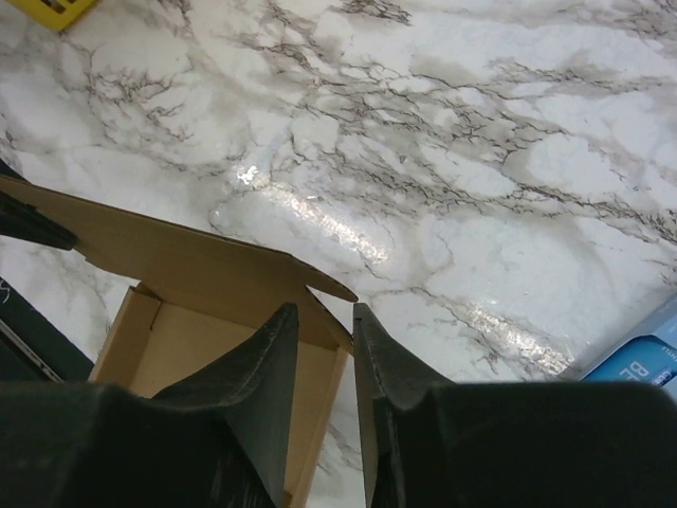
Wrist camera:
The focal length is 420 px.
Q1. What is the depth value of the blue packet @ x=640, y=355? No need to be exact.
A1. About 25 cm

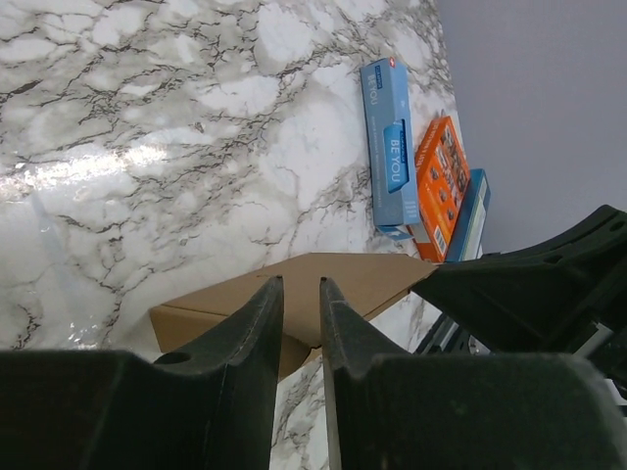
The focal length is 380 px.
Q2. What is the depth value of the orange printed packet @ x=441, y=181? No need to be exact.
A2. About 46 cm

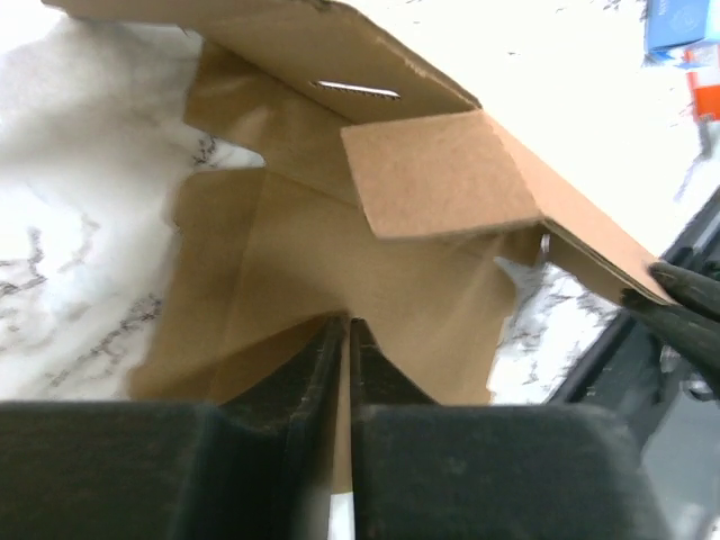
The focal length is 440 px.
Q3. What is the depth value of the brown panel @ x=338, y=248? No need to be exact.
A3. About 15 cm

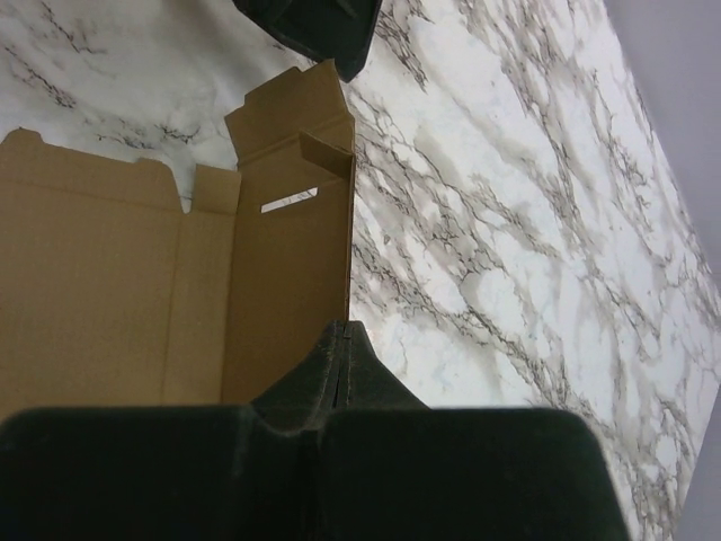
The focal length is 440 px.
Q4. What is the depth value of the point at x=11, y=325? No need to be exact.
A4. About 18 cm

